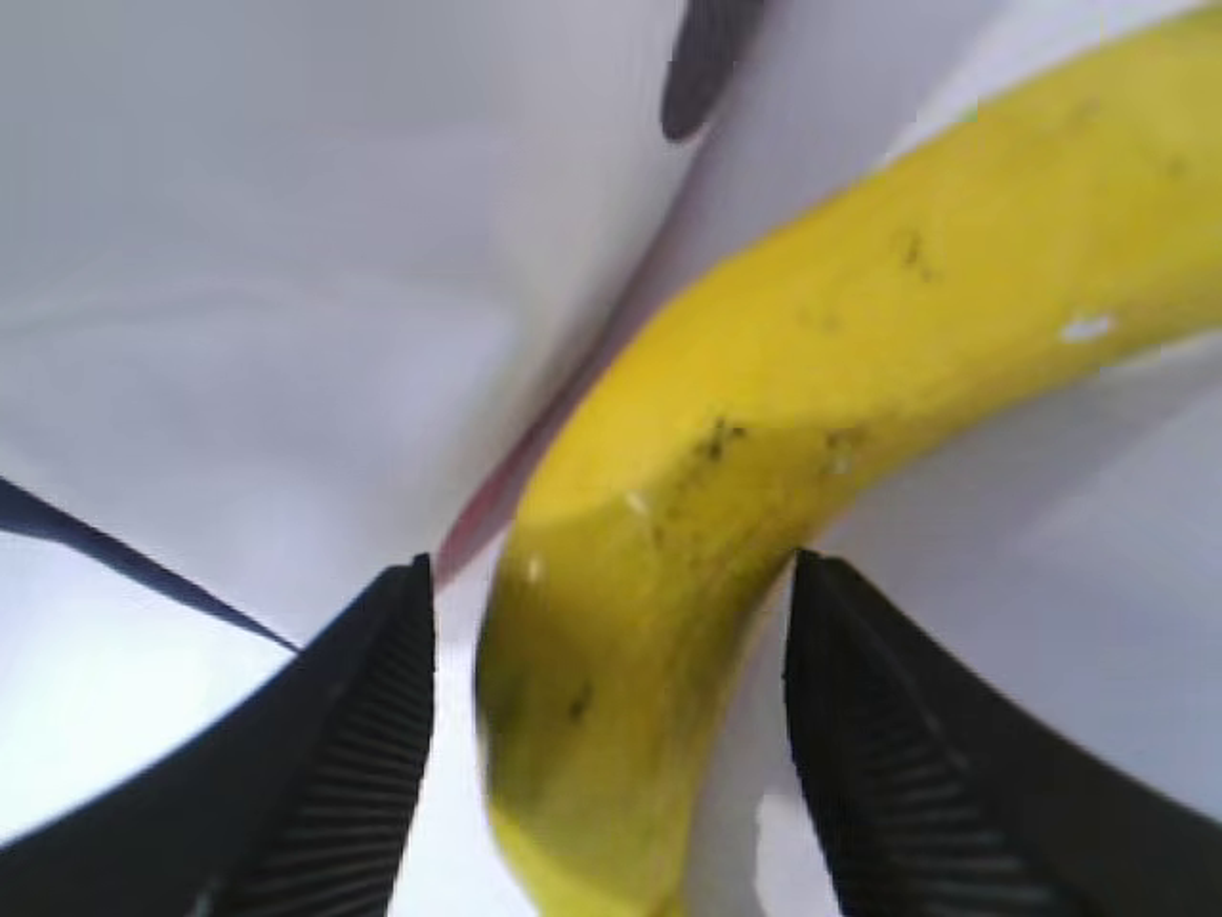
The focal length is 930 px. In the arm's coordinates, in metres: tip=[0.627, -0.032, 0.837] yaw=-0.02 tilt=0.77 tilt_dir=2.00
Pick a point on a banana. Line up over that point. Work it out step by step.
Banana: at (1041, 243)
Spot straight below the gripper: (606, 619)
Error right in the picture ≈ 0.054 m
Error up in the picture ≈ 0.035 m
Picture right, in the arm's axes = (cos(yaw), sin(yaw)) = (cos(-0.02), sin(-0.02)) = (1.000, -0.020)
Picture up, in the arm's axes = (-sin(yaw), cos(yaw)) = (0.020, 1.000)
Move = error right · picture right + error up · picture up = 0.054 · (1.000, -0.020) + 0.035 · (0.020, 1.000) = (0.055, 0.034) m
Goal = tip + move = (0.627, -0.032) + (0.055, 0.034) = (0.682, 0.002) m
Distance to move = √(0.055² + 0.034²) = 0.065 m
Lined up before moving (within 0.02 m)? 0.065 ≥ 0.02, so no
